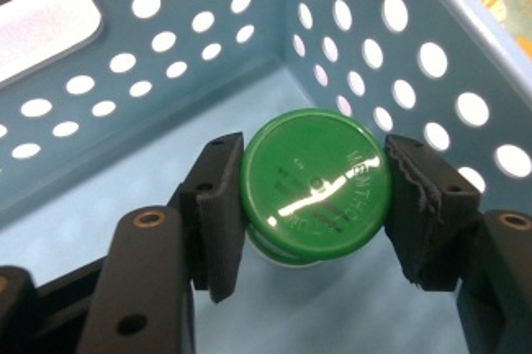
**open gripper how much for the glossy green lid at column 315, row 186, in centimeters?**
4.0

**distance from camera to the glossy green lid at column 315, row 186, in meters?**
0.096

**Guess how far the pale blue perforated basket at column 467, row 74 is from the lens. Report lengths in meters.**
0.079

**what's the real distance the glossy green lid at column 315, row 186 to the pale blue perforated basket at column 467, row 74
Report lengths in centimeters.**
4.4

